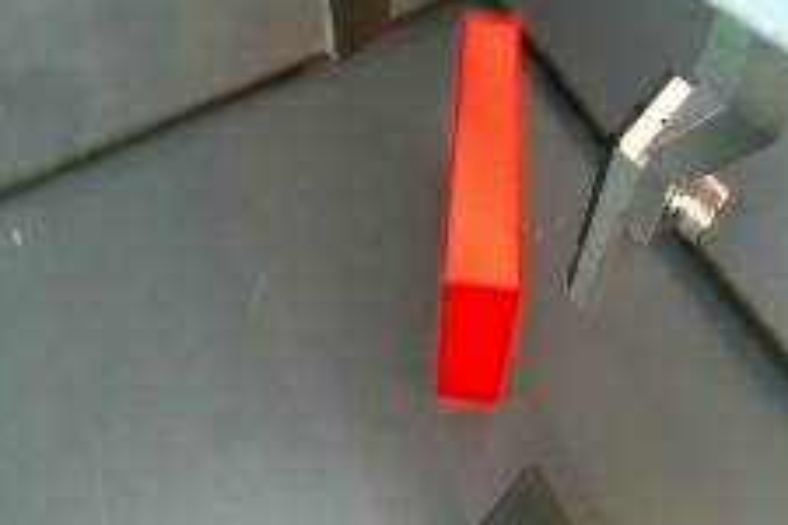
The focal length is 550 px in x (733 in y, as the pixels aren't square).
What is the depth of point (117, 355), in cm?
22.3
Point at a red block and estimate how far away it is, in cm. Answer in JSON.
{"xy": [481, 246], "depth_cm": 17.4}
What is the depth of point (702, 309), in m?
0.240
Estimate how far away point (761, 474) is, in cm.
20.7
